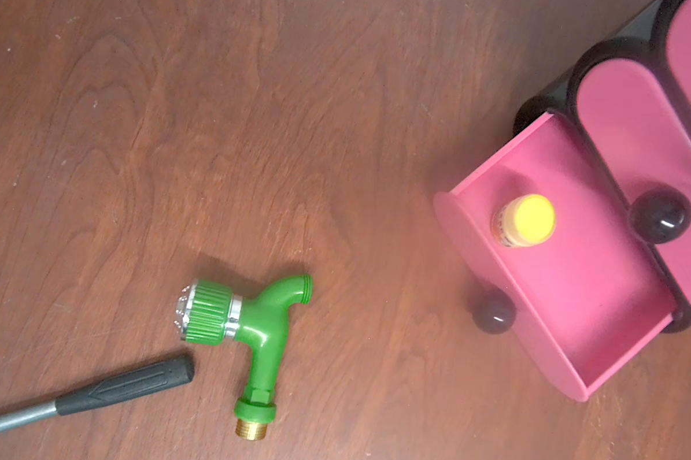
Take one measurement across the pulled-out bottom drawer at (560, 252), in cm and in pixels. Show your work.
Physical span ≈ 17.5 cm
Endpoints: (493, 155), (632, 357)
Apparent span = √((632 − 493)² + (357 − 155)²) = 245 px
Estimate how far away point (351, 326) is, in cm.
28.9
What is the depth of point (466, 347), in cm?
30.7
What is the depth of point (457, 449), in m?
0.30
